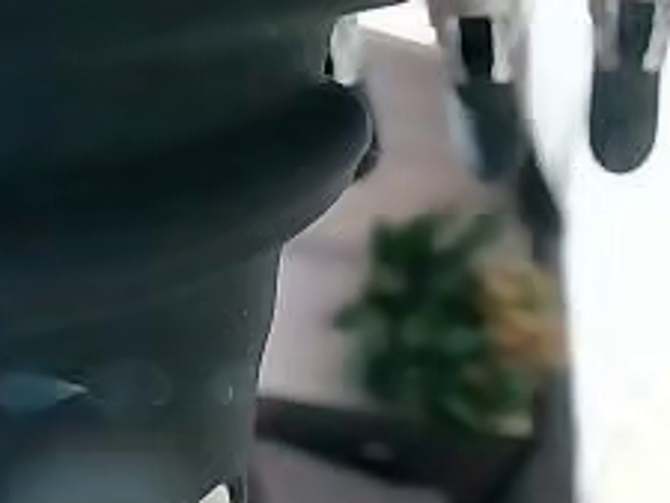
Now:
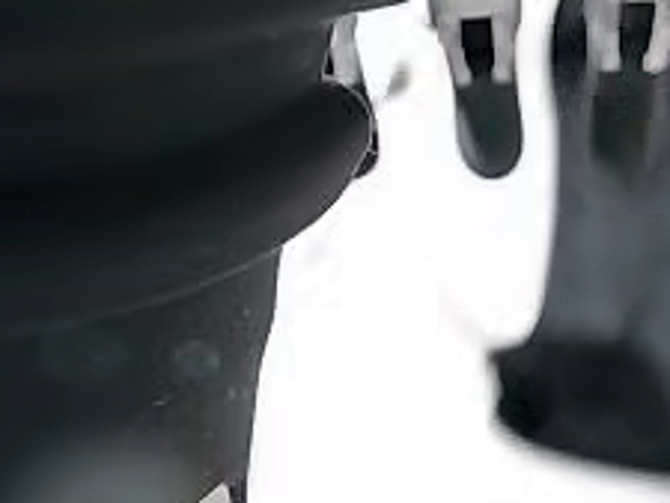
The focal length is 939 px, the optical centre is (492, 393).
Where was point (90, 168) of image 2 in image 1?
on the gripper
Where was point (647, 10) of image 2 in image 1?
on the gripper
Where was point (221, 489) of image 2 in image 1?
on the gripper
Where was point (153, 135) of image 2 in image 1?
on the gripper
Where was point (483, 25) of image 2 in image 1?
on the gripper
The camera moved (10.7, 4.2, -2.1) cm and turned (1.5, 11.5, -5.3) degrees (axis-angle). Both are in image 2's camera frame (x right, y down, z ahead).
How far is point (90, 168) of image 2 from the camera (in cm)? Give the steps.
In image 1: it moves with the camera, so can't triangulate
Depth ~ 5.5 cm
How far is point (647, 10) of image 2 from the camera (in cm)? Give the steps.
In image 1: it moves with the camera, so can't triangulate
Depth ~ 14.6 cm
